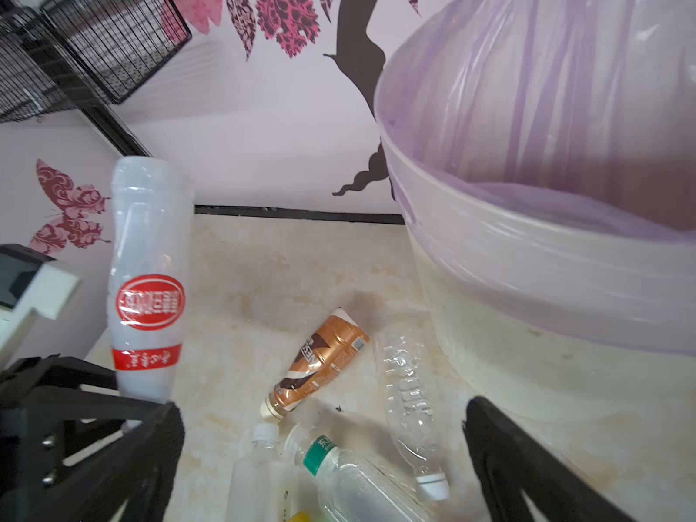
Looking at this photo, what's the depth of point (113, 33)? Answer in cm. 40.7
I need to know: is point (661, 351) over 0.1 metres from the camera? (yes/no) Yes
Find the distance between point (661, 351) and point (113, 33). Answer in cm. 67.5
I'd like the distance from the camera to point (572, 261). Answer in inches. 4.5
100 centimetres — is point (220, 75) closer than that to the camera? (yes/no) Yes
